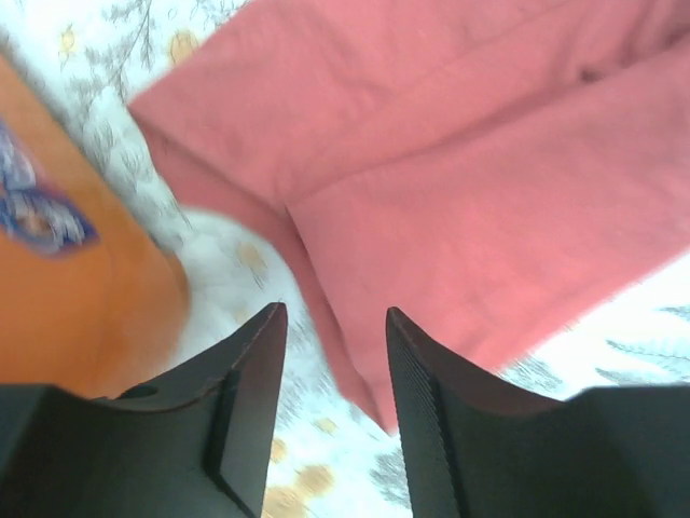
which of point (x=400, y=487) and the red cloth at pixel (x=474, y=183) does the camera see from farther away point (x=400, y=487)
